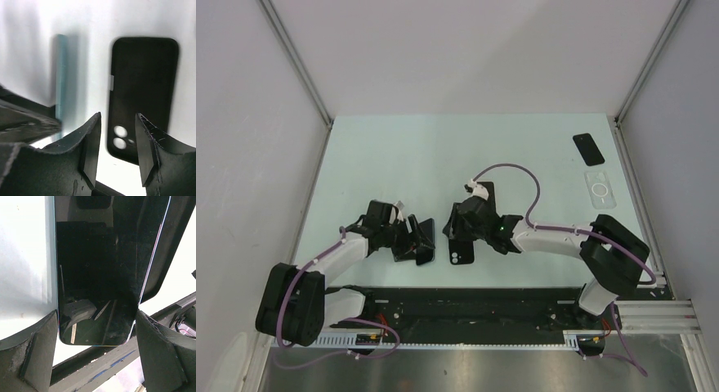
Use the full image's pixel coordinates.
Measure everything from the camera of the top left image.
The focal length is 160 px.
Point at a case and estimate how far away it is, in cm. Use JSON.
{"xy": [144, 81], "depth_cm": 18.4}
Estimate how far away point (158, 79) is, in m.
0.18
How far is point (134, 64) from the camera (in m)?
0.18
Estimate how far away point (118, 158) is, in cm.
22.3
